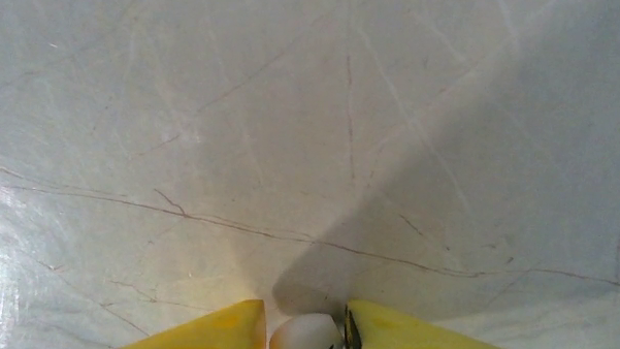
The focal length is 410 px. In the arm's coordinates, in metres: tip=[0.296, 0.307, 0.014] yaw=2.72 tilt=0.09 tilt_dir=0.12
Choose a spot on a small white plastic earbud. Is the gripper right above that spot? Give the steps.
Small white plastic earbud: at (306, 343)
Spot straight below the gripper: (304, 321)
Gap right in the image ≈ 0.000 m
Gap up in the image ≈ 0.002 m
Image right, in the arm's axes = (cos(yaw), sin(yaw)) = (cos(2.72), sin(2.72)) = (-0.912, 0.409)
Image up, in the arm's axes = (-sin(yaw), cos(yaw)) = (-0.409, -0.912)
Move = gap right · image right + gap up · image up = 0.000 · (-0.912, 0.409) + 0.002 · (-0.409, -0.912) = (-0.001, -0.002) m
New position = tip + move = (0.296, 0.307) + (-0.001, -0.002) = (0.295, 0.305) m
Length of the move = √((-0.001)² + (-0.002)²) = 0.002 m
Lined up (within 0.02 m)? 0.002 < 0.02, so yes
